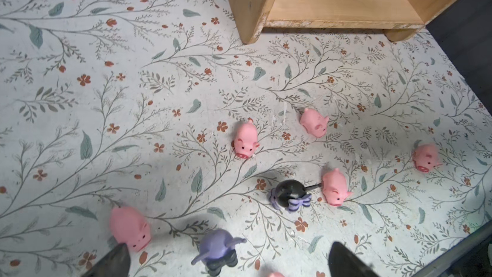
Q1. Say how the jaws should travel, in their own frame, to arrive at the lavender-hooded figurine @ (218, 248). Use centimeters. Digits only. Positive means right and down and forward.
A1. (-0.8, 8.9, 6.9)

